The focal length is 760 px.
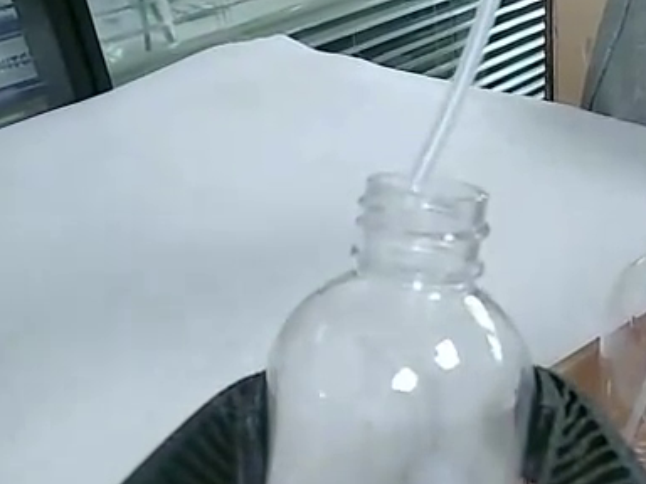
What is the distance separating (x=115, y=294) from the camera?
1.335 ft

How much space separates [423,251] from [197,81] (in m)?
0.599

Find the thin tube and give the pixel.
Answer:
[463,79]

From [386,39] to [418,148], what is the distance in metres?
0.578

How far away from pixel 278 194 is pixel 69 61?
0.381 meters

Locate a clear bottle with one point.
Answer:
(392, 422)

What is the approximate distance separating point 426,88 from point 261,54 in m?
0.192

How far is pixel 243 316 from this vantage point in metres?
0.374

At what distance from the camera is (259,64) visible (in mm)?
710

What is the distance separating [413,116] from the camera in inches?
22.33

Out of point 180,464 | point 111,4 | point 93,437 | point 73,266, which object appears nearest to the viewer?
point 180,464

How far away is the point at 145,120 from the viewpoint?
620 millimetres

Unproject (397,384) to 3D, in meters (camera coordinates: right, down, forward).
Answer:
(0.011, 0.022, 0.116)

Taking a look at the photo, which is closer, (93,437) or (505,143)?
(93,437)

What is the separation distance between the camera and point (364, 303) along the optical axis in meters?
0.120

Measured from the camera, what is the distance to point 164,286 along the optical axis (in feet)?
1.335

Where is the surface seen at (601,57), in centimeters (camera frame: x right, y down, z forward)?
(19.2, -12.8, 51.2)

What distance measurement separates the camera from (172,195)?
50.0cm
